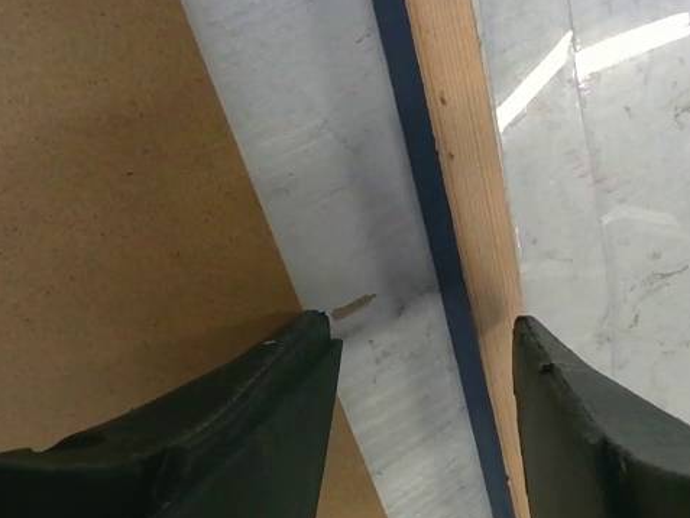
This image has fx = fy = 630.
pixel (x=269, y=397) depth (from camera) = 4 in
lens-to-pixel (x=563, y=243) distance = 7 in
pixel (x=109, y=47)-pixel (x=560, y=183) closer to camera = Pixel (x=109, y=47)
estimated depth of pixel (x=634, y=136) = 7 in
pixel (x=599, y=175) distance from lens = 7 in
